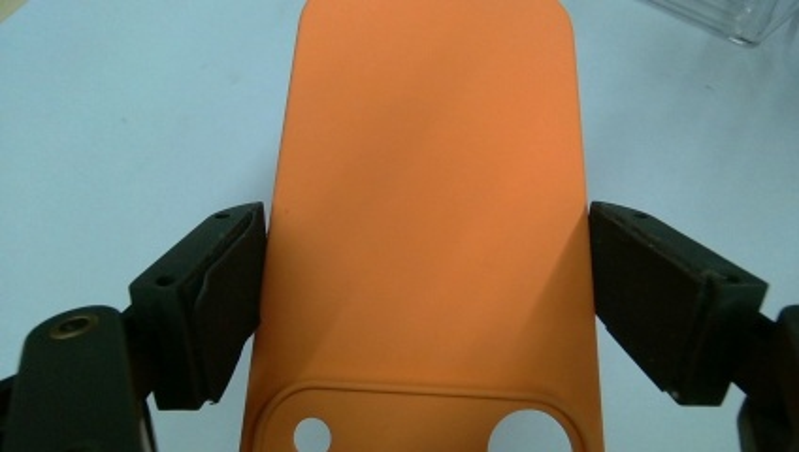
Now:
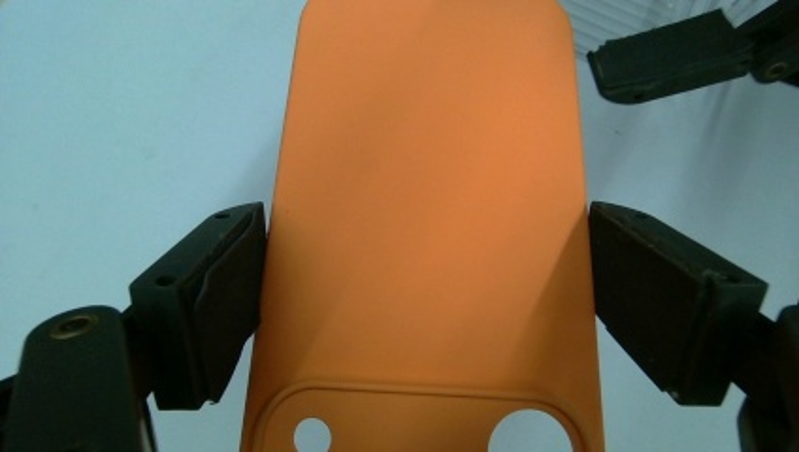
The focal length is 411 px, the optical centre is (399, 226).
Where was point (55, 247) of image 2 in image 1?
[138, 159]
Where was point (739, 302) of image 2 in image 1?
on the gripper
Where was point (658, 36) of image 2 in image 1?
moved
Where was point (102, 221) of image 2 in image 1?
[184, 137]
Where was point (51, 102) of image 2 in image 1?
[142, 26]
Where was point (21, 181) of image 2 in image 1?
[110, 96]
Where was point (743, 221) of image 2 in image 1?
out of view
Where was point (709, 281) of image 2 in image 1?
on the gripper
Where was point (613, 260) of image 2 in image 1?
on the gripper
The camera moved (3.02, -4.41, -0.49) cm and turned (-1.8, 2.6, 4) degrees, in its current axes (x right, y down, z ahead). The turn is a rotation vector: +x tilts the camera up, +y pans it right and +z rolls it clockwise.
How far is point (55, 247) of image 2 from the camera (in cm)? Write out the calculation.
Match in image 1: (138, 159)
Lens distortion: small
Corrected for the turn = (138, 159) rotated by (1.8, -2.6, -4) degrees = (105, 163)
Disparity in y = 163 − 247 = -84 px
Pixels from centre = 163 − 226 = -63 px
Depth = (focal length × move down − pixels from centre × move ahead) ÷ disparity = (411 × (-4.41) − (-63) × (-0.49)) ÷ (-84) = (-1812.51 − 30.87) ÷ (-84) = -1843.38 ÷ (-84) = 21.9 cm
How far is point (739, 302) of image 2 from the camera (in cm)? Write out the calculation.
Match in image 1: it moves with the camera, so can't triangulate
Estimated depth ≈ 6.0 cm
